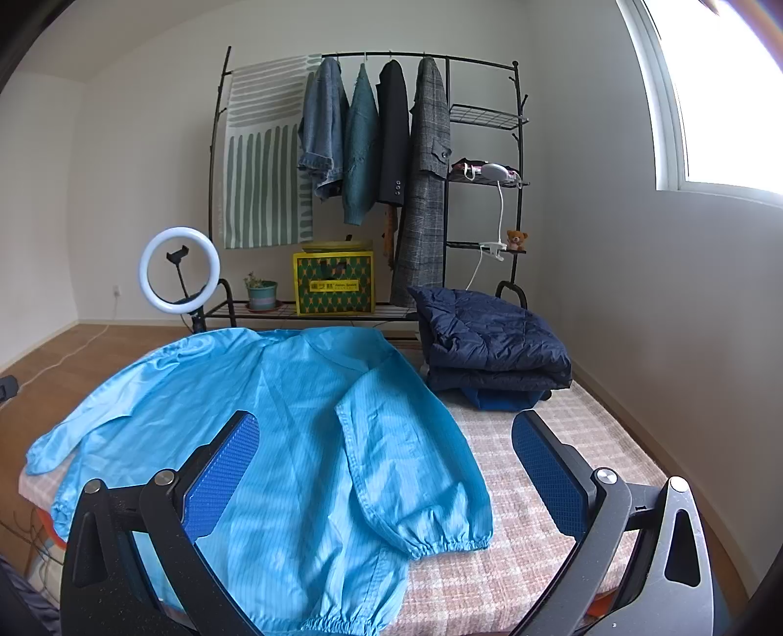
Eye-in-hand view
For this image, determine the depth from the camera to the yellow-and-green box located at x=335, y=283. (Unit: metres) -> 1.190
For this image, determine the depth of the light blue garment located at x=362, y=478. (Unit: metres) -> 0.333
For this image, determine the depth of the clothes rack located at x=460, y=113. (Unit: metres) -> 1.010
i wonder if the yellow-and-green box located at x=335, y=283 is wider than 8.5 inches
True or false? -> true
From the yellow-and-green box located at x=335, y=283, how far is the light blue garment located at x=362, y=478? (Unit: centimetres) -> 94.4
